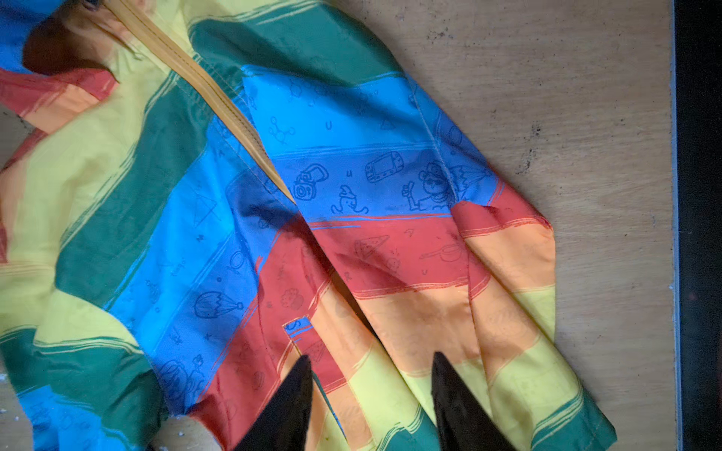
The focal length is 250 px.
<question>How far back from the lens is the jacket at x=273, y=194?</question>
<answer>The depth is 218 millimetres.</answer>
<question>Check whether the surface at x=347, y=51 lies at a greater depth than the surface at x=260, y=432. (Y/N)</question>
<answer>Y</answer>
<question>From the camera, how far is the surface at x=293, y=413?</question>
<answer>About 75 millimetres.</answer>
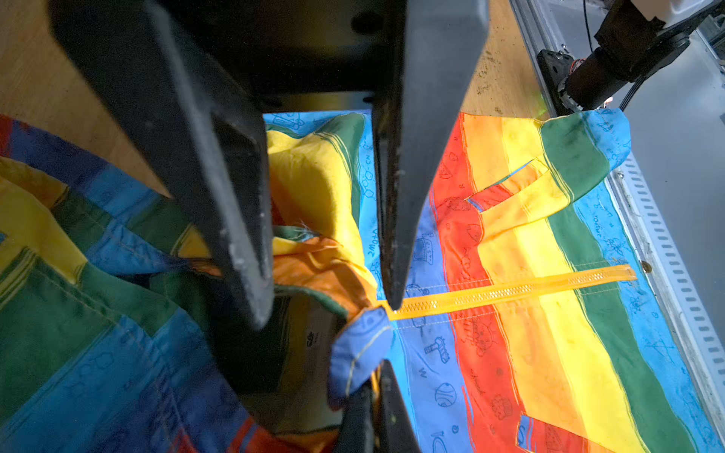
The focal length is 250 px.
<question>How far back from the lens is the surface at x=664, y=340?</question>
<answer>The depth is 292 millimetres.</answer>
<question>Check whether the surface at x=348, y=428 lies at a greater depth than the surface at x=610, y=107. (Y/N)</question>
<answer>N</answer>
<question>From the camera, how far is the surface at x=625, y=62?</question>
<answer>About 320 millimetres.</answer>
